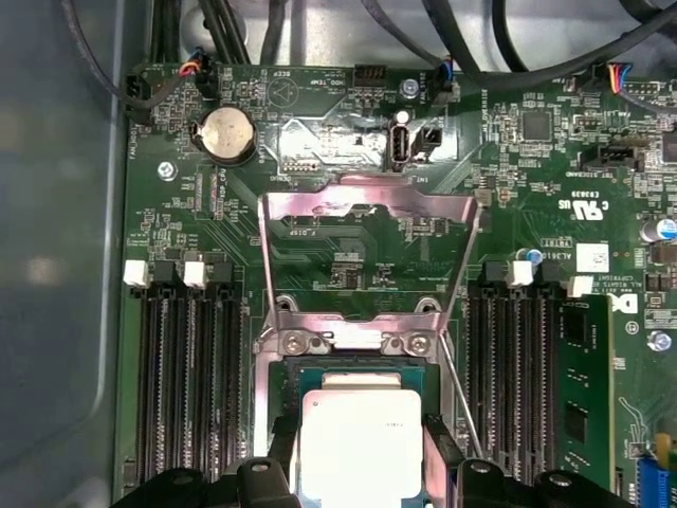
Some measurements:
Camera-wise, the cpu seen at (362, 446) or the green motherboard seen at (529, 192), which is closer?
Answer:
the cpu
How far is the spot at (74, 376) from me, looking through this camera?
Answer:
roughly 136 millimetres
Next: the spot at (254, 310) or the spot at (35, 264), which is closer to the camera?
Answer:
the spot at (35, 264)
